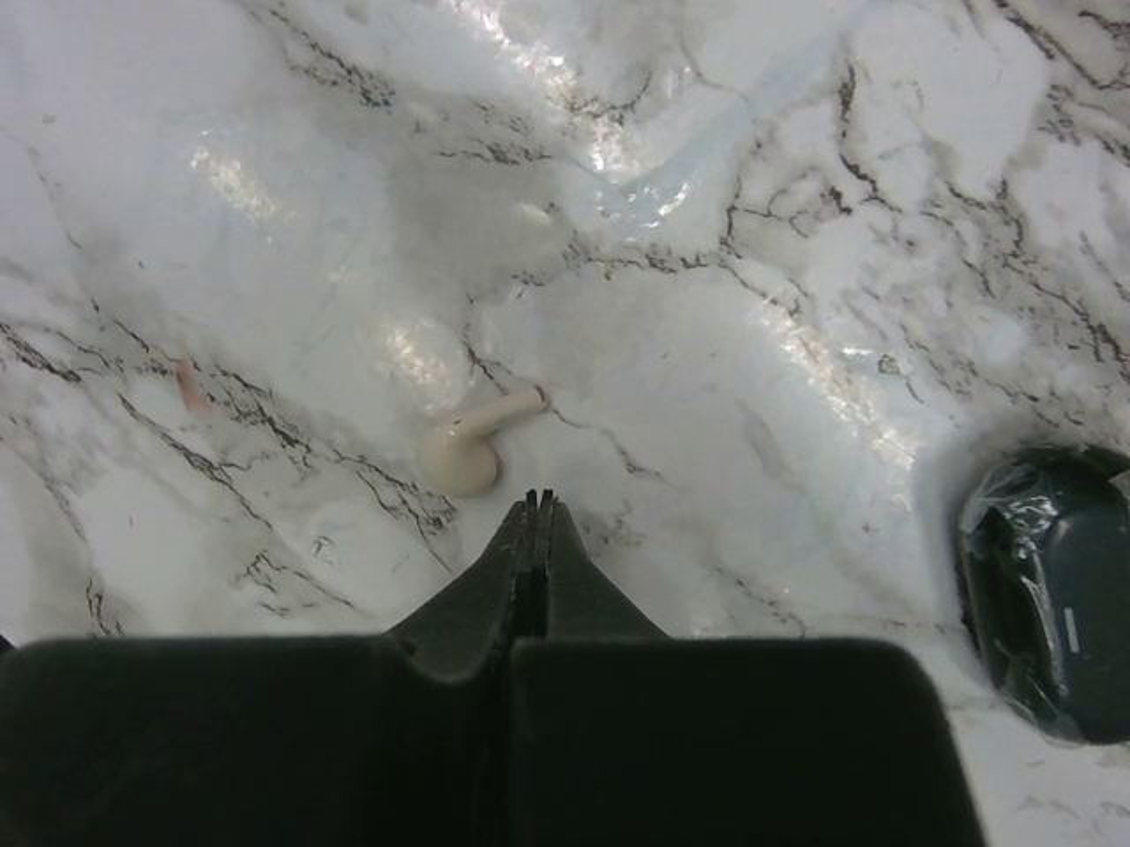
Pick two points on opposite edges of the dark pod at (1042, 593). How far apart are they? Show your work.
Real span ≈ 6.1 cm
Endpoints: (1042, 447), (1042, 729)
Span in pixels = 729 − 447 = 282 px
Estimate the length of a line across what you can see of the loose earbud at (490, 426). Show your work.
Real span ≈ 3.4 cm
Endpoints: (433, 484), (532, 385)
Span in pixels = √((532 − 433)² + (484 − 385)²) = 140 px
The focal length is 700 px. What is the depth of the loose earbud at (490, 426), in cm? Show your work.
Distance from the camera = focal length × real span / span in pixels = 700 × 3.4 / 140 = 17.0 cm
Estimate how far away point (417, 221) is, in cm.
15.3
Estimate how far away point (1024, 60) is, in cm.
13.8
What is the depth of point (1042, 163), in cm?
14.1
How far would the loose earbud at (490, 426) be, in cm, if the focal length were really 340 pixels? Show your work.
Distance from the camera = focal length × real span / span in pixels = 340 × 3.4 / 140 = 8.3 cm
